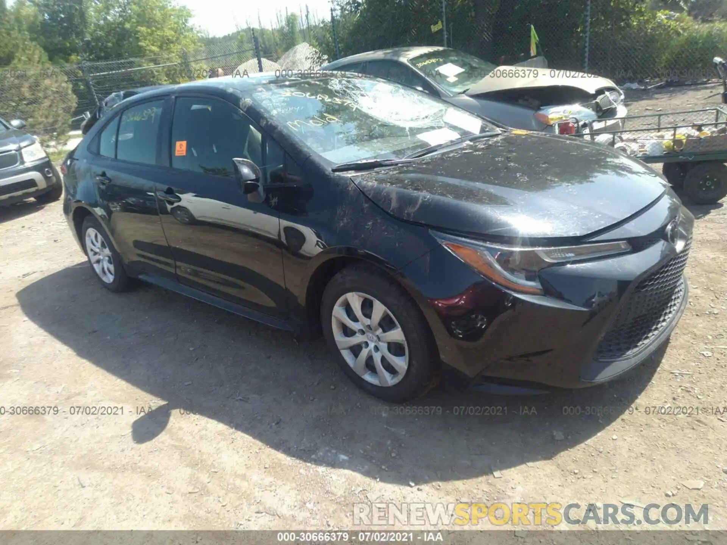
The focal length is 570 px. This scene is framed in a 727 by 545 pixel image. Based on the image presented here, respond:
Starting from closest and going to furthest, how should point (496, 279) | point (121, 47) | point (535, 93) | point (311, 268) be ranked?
point (496, 279), point (311, 268), point (535, 93), point (121, 47)

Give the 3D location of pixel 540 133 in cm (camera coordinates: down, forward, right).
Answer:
(-100, 411, 127)

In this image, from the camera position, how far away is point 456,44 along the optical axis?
13719 millimetres

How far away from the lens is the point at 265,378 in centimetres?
358

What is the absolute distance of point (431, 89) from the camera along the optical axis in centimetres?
716

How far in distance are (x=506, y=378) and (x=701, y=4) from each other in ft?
102

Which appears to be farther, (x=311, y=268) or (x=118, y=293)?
(x=118, y=293)

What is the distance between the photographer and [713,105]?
31.8ft

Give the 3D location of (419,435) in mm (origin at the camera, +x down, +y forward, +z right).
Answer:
(825, 2898, 285)

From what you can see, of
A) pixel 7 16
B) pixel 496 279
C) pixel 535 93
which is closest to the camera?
pixel 496 279

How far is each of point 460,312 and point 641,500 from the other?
3.49ft

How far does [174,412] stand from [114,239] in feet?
6.58

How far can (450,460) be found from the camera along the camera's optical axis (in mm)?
2723

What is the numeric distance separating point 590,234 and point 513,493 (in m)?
1.20

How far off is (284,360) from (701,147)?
13.7 ft

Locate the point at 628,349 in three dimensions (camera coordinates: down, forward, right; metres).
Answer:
(0.37, 2.74, 1.27)

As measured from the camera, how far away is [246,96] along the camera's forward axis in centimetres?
357

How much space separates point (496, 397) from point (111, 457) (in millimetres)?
2095

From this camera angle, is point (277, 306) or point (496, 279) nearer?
point (496, 279)

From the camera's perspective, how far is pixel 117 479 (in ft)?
9.48

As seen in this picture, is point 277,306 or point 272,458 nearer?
point 272,458

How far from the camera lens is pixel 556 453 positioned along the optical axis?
2676 millimetres

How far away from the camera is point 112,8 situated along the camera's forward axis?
103 ft
